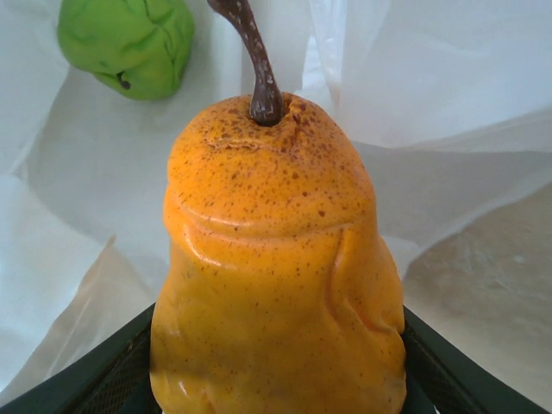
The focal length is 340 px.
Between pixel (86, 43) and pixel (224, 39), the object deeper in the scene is pixel (224, 39).
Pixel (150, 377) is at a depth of 3.0 inches.
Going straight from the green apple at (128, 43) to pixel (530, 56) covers 7.5 inches.
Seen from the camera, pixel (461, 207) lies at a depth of 5.8 inches.
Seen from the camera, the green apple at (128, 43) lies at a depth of 7.0 inches.
